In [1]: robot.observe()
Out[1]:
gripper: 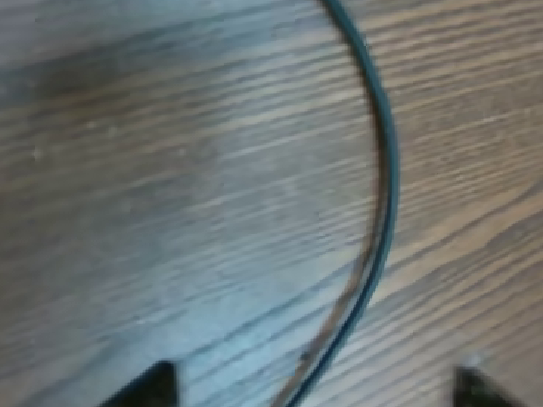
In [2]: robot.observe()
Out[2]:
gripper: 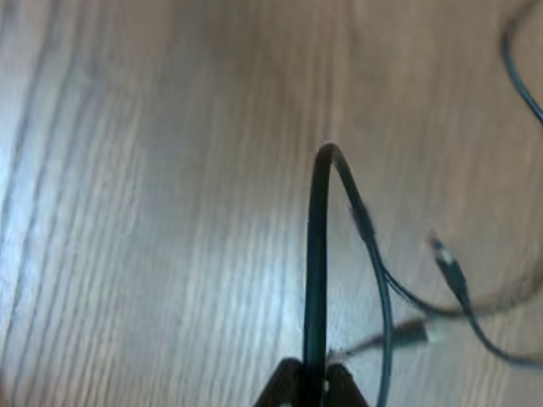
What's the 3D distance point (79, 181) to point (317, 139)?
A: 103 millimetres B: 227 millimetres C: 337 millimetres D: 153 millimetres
D
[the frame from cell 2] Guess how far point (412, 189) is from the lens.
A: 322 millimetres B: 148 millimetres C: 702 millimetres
A
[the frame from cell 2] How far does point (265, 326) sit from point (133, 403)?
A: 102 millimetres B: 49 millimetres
A
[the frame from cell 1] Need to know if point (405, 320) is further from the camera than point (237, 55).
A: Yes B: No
A
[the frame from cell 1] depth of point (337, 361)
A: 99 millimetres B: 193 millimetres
B
